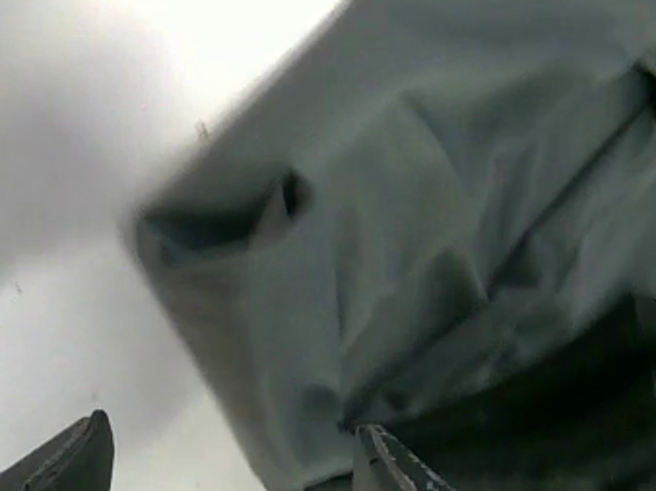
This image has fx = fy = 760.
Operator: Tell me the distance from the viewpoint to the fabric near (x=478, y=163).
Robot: 10.3 inches.
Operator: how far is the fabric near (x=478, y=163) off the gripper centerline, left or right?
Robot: 3.1 inches to the right.
